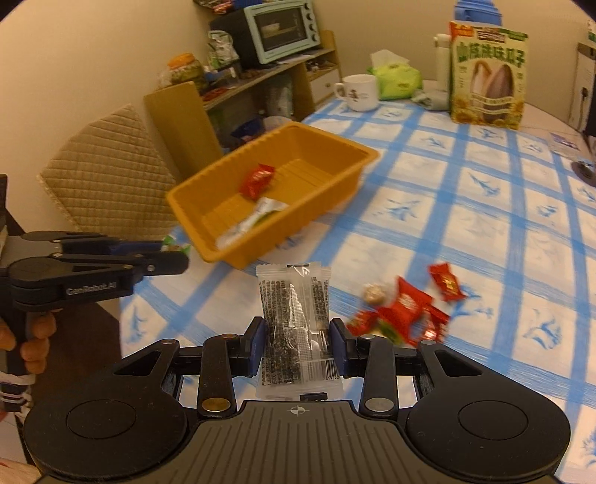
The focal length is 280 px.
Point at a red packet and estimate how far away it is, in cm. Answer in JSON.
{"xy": [257, 181], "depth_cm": 43.6}
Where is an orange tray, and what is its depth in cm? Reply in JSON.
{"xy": [335, 145], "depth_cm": 40.8}
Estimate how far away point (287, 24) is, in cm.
97.9
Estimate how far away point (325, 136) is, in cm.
41.8
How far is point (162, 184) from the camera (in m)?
0.952
